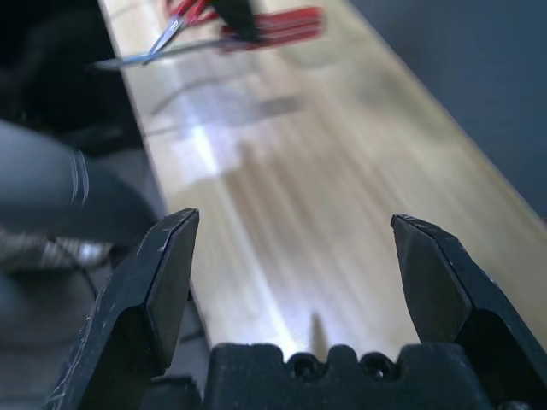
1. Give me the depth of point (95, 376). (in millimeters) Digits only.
64
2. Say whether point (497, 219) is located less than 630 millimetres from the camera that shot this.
yes
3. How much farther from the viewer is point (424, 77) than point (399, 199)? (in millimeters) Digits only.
77
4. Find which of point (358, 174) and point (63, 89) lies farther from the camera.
point (63, 89)
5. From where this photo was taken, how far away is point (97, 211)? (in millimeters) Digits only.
373
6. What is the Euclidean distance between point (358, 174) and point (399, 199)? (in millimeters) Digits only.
39
